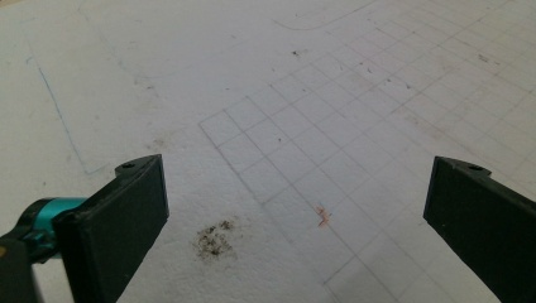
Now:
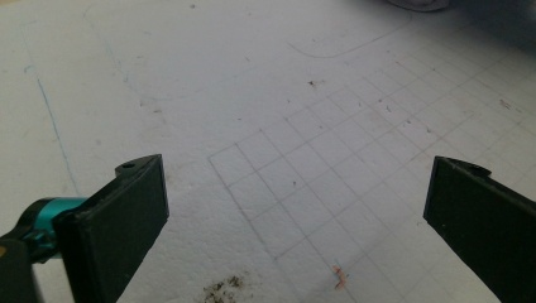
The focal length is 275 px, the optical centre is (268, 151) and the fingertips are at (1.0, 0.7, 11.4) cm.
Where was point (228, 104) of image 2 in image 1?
[216, 76]
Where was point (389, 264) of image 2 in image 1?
[370, 203]
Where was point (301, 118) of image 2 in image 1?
[285, 83]
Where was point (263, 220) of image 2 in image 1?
[251, 173]
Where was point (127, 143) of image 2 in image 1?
[123, 116]
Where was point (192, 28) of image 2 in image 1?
[181, 13]
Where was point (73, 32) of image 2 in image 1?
[69, 25]
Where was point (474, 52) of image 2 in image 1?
[454, 14]
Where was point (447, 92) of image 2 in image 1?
[427, 51]
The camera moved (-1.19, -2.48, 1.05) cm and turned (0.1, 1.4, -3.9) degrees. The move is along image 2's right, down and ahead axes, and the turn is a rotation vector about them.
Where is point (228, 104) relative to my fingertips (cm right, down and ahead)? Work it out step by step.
In image 1: (216, 76)
Lens distortion: small
With the camera's turn undone = (216, 76) rotated by (-0.1, -1.4, 3.9) degrees = (214, 73)
Parallax in y = 73 - 104 = -31 px
Pixels from centre = 73 - 151 = -78 px
Depth = (focal length · move down - pixels from centre · move ahead) / parallax = (275 · (-2.48) - (-78) · 1.05) / (-31) = (-682 - (-81.9)) / (-31) = -600.1 / (-31) = 19.4 cm
Right of the camera = (x - centre x) · depth / focal length = (228 - 268) · 19.4 / 275 = -2.8 cm
Down from the camera = (y - centre y) · depth / focal length = (104 - 151) · 19.4 / 275 = -3.3 cm
Offset = (right, down, depth) - fingertips = (-2.8, -3.3, 19.4) - (1.0, 0.7, 11.4) = (-3.8, -4.0, 8.0) cm
Would closing now pinch that exact spot? no
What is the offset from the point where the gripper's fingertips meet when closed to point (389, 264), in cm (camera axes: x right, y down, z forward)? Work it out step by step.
In image 1: (370, 203)
Lens distortion: small
With the camera's turn undone = (370, 203) rotated by (-0.1, -1.4, 3.9) degrees = (359, 210)
Parallax in y = 210 - 264 = -54 px
Pixels from centre = 210 - 151 = 59 px
Depth = (focal length · move down - pixels from centre · move ahead) / parallax = (275 · (-2.48) - 59 · 1.05) / (-54) = (-682 - 61.95) / (-54) = -743.95 / (-54) = 13.8 cm
Right of the camera = (x - centre x) · depth / focal length = (389 - 268) · 13.8 / 275 = 6.1 cm
Down from the camera = (y - centre y) · depth / focal length = (264 - 151) · 13.8 / 275 = 5.7 cm
Offset = (right, down, depth) - fingertips = (6.1, 5.7, 13.8) - (1.0, 0.7, 11.4) = (5.1, 5.0, 2.4) cm
Would closing now pinch that exact spot? no
